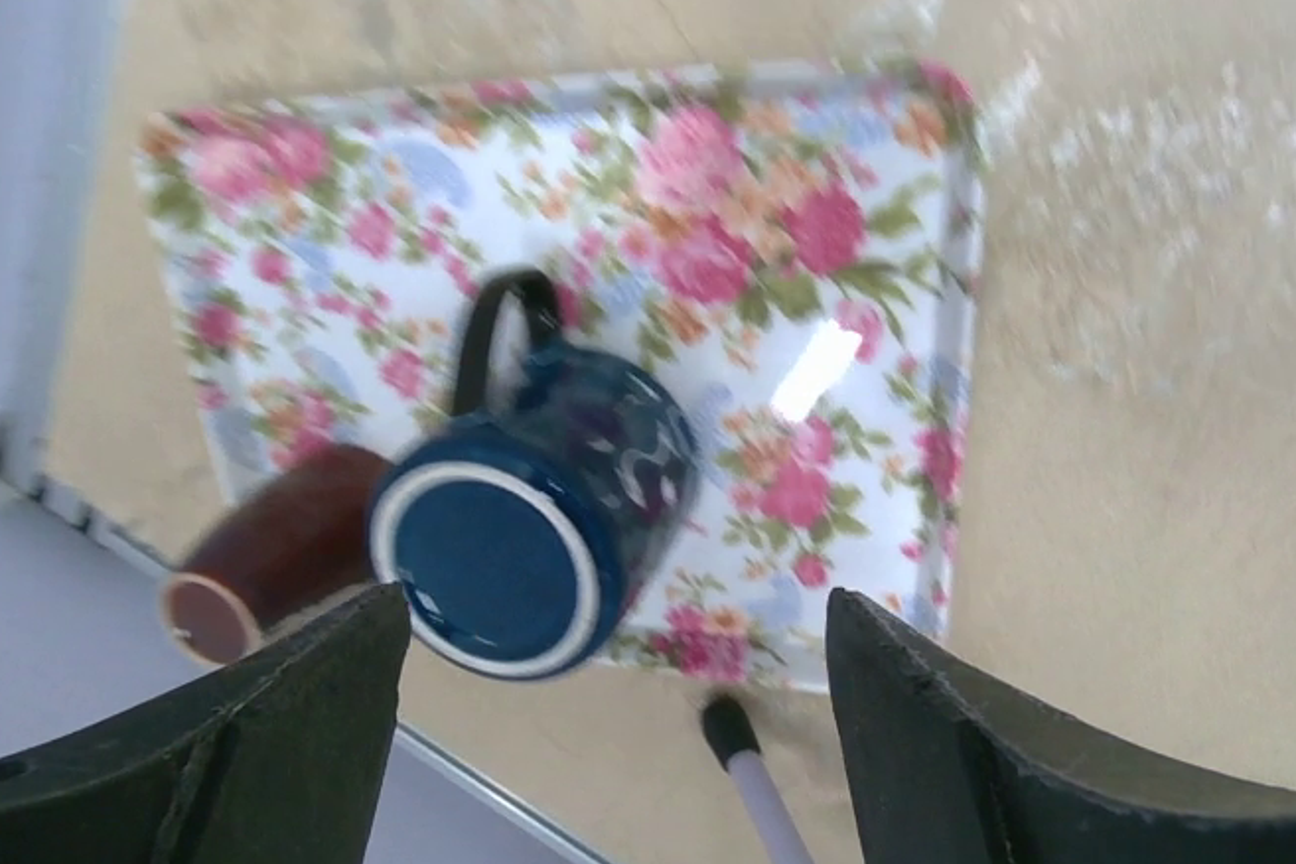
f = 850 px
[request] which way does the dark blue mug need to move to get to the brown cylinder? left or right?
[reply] left
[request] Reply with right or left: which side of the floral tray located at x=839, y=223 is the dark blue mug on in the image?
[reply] left
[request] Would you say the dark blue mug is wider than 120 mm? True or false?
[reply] false
